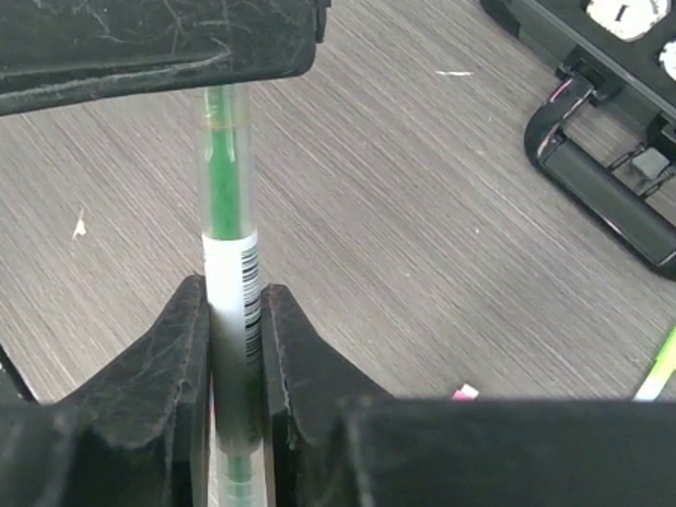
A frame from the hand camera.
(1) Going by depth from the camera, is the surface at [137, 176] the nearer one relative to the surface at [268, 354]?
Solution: no
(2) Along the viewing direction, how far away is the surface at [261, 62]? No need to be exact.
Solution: 0.09 m
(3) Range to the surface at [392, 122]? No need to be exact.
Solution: 0.46 m
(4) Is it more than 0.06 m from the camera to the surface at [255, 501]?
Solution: yes
